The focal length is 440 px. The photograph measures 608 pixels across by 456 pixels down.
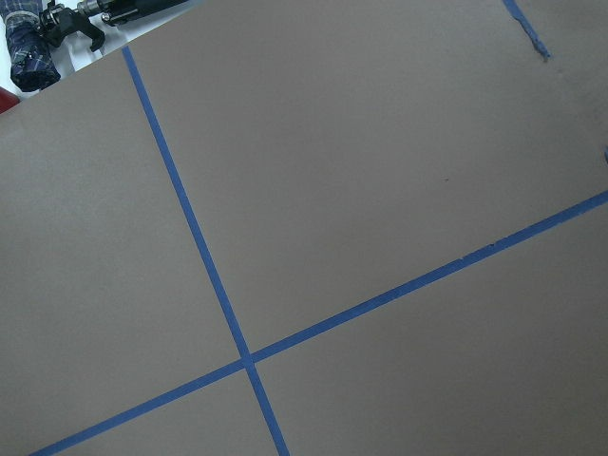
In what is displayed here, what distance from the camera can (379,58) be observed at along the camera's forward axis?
47.4cm

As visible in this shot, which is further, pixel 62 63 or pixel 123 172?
pixel 62 63

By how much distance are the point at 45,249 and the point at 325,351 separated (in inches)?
13.43

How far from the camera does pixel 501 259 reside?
421 mm

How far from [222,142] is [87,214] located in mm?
177

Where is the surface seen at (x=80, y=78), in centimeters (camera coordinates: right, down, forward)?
(-27.3, -18.5, 53.6)

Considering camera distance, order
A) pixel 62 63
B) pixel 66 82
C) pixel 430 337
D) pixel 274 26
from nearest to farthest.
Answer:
1. pixel 430 337
2. pixel 274 26
3. pixel 66 82
4. pixel 62 63

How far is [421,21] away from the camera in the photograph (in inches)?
18.57

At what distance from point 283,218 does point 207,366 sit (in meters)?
0.171

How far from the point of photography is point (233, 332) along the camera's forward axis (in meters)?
0.455

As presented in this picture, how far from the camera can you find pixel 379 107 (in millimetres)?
465

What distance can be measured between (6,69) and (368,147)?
0.559 meters

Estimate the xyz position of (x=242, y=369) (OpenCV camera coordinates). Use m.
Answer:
(-0.062, 0.140, 0.447)

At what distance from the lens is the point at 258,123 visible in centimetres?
48.6

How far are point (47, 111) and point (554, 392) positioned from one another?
0.627 metres

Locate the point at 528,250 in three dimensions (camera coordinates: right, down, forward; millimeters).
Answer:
(212, 19, 418)

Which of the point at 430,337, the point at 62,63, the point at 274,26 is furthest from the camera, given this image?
the point at 62,63

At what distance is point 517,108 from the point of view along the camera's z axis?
0.440 m

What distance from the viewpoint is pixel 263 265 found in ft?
1.510

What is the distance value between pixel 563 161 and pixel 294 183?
26.5 cm

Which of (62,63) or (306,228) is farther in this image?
(62,63)

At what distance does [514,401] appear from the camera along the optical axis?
0.400 m

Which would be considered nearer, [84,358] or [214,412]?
[214,412]
